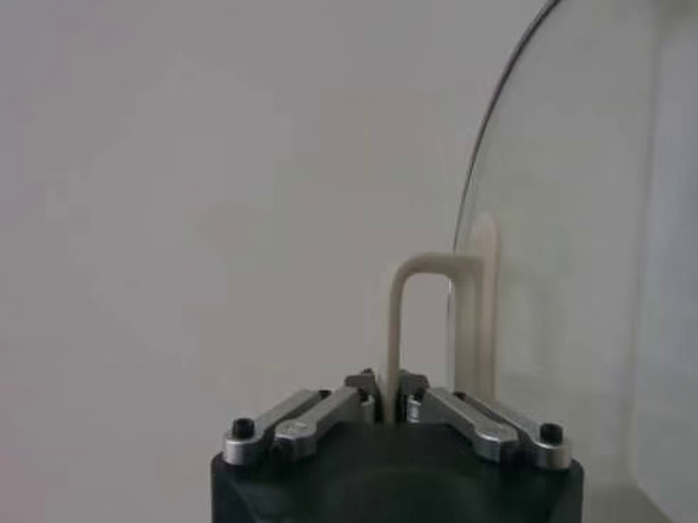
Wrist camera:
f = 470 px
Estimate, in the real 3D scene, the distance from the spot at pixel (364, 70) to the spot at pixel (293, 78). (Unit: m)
0.090 meters.
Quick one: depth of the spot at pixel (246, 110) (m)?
0.596 meters.
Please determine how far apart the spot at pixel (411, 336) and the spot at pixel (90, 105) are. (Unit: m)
0.505 meters.
